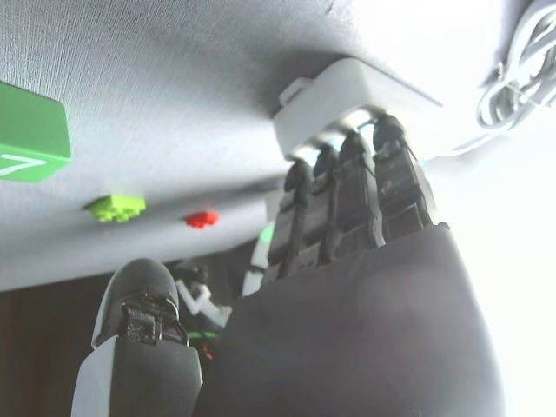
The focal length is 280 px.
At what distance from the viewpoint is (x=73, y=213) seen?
252mm

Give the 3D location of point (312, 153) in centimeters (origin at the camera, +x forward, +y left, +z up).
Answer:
(16.9, -1.1, 3.8)

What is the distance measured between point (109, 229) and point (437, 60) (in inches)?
14.54

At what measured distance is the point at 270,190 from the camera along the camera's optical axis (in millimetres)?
387

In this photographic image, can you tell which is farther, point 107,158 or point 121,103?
point 107,158

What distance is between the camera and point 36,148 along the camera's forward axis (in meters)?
0.106

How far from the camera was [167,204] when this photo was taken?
307 millimetres

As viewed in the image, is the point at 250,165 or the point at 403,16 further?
the point at 250,165

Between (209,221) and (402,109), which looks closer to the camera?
(402,109)

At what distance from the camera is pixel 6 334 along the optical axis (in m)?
0.511

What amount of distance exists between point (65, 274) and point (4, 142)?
21.24 inches

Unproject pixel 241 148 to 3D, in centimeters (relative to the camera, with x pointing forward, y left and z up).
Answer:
(22.7, 4.3, 5.5)

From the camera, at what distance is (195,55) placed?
0.403ft

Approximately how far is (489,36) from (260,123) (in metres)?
0.158

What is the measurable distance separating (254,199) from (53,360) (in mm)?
561

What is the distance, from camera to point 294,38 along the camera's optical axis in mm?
132

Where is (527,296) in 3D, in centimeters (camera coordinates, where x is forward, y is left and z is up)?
(56.8, -47.8, -16.4)

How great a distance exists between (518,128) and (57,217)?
0.428m

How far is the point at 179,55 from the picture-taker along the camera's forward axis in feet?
0.394

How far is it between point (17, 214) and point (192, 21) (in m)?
0.222

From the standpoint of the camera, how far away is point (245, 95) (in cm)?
16.2

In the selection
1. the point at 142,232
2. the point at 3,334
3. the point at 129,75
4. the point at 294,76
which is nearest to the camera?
the point at 129,75

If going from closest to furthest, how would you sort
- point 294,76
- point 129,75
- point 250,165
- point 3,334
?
point 129,75 < point 294,76 < point 250,165 < point 3,334
